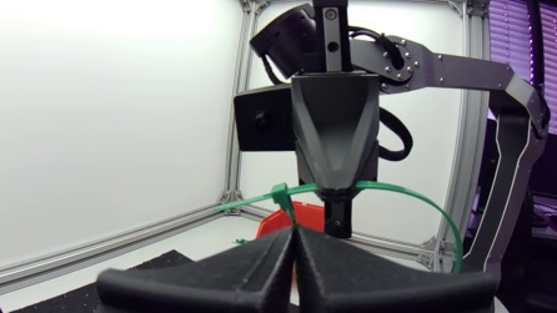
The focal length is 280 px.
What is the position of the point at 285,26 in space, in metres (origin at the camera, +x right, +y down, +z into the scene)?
(0.005, -0.116, 0.235)

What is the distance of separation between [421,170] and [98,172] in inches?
32.71

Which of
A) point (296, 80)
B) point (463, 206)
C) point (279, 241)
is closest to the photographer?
point (279, 241)

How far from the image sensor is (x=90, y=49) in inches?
18.92

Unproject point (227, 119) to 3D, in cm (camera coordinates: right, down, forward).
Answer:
(-17.4, -12.8, 95.5)

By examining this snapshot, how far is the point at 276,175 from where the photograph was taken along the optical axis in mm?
932

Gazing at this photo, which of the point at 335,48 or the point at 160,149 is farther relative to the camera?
the point at 160,149

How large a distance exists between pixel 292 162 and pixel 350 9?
1.710 ft

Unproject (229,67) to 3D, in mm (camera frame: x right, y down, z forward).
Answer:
(-168, -298, 914)

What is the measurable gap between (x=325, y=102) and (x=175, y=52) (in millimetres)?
683

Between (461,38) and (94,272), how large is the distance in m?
1.09

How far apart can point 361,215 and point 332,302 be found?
2.697 ft

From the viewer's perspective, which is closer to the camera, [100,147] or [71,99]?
[71,99]

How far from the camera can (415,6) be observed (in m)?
0.68

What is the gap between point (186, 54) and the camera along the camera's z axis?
0.74m

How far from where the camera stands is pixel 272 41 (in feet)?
0.79

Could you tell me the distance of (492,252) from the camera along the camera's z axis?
299 mm

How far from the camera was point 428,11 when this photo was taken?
65.9 cm

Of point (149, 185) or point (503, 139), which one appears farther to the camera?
point (149, 185)

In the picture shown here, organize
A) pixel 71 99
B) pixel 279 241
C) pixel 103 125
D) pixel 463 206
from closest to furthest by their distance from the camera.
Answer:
pixel 279 241 → pixel 71 99 → pixel 103 125 → pixel 463 206

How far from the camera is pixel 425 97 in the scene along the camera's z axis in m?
0.70

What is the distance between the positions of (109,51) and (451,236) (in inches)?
38.51

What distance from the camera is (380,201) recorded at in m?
0.78
